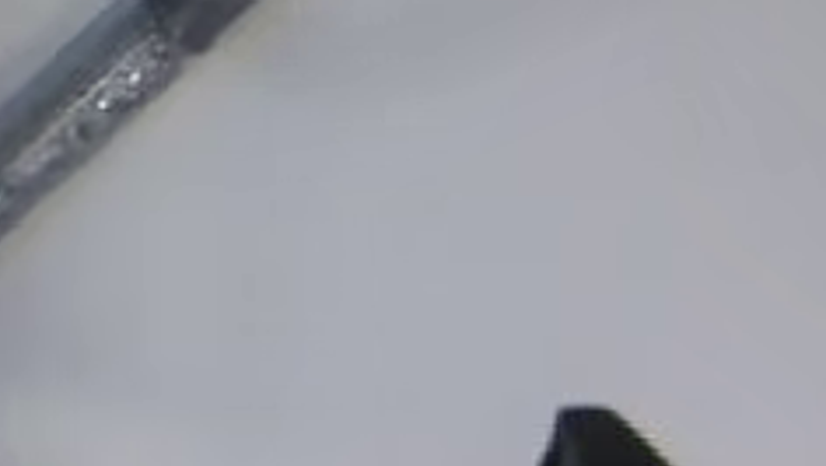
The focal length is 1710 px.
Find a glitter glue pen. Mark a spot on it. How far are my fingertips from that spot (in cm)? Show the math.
Where the fingertips would meet: at (215, 463), depth: about 12.1 cm
Glitter glue pen: at (68, 120), depth: about 28.9 cm
Ahead = object depth - fingertip depth = 28.9 - 12.1 = 16.8 cm
Right of the fingertips: about -2.6 cm
Down from the fingertips: about -2.2 cm
Distance = sqrt(ahead^2 + right^2 + down^2) = sqrt(16.8^2 + (-2.6)^2 + (-2.2)^2) = 17.1 cm
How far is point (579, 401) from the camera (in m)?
0.29
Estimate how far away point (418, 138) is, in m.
0.29
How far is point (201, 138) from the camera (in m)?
0.30
